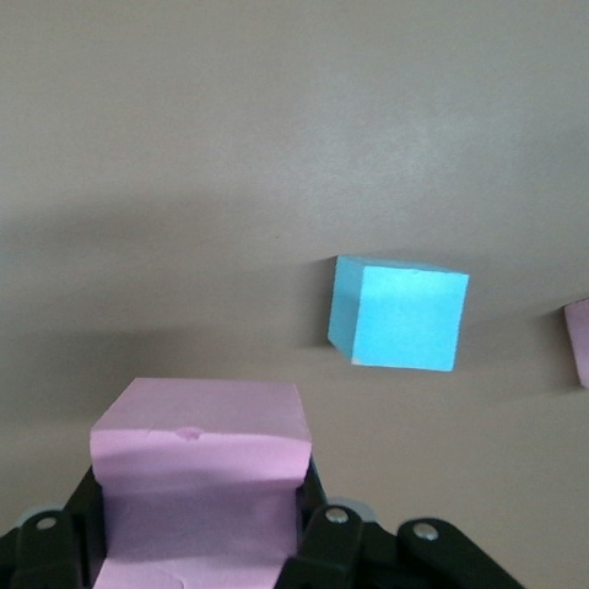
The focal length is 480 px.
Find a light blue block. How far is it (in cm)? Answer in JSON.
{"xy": [399, 313], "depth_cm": 27.2}
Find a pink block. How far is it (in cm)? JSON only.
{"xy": [199, 480], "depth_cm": 12.5}
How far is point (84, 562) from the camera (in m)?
0.118
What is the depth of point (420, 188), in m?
0.317
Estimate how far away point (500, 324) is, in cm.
33.5
